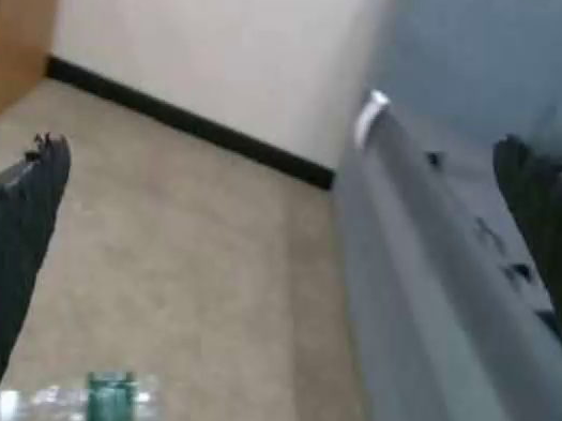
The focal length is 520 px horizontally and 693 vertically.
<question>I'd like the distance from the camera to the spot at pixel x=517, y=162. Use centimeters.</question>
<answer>Depth: 12.0 centimeters.</answer>
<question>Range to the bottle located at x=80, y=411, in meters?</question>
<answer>Depth: 0.598 meters.</answer>
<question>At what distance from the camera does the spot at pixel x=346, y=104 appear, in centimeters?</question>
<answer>Roughly 141.2 centimeters.</answer>
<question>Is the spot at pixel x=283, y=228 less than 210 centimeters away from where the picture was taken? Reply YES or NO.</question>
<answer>YES</answer>
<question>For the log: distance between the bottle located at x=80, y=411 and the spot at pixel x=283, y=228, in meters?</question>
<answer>roughly 0.671 meters</answer>
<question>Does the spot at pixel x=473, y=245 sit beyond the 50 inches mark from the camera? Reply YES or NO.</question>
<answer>NO</answer>
